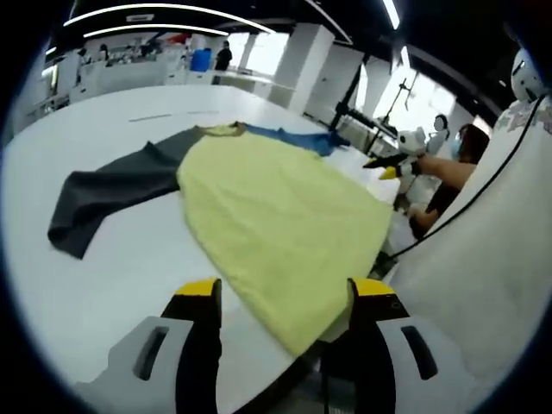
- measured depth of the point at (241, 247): 18.7 cm
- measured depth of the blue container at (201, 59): 180.0 cm
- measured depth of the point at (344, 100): 82.6 cm
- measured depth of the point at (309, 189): 31.9 cm
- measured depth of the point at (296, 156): 40.9 cm
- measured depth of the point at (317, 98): 435.9 cm
